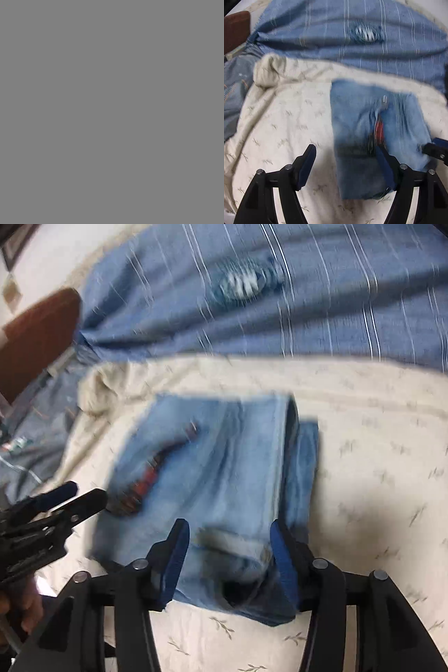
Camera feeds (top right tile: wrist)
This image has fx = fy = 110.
Of the cream bedspread near x=285, y=120 and the blue striped cover near x=362, y=43, which has the smaller depth? Reply in plain English.
Answer: The cream bedspread, it seems.
Is the spot at pixel x=304, y=87 more in the foreground than the spot at pixel x=331, y=73?
Answer: Yes
Looking at this photo, what's the depth of the spot at pixel x=304, y=126? Reply in plain English.
Answer: Its depth is about 192 millimeters.
From where the camera sits, does the spot at pixel x=290, y=93 lie nearer than the spot at pixel x=424, y=83?
Answer: Yes
Tell me which of the spot at pixel x=306, y=140 and the spot at pixel x=399, y=82 is more distant from the lens. Reply in plain English.
Answer: It would be the spot at pixel x=399, y=82.
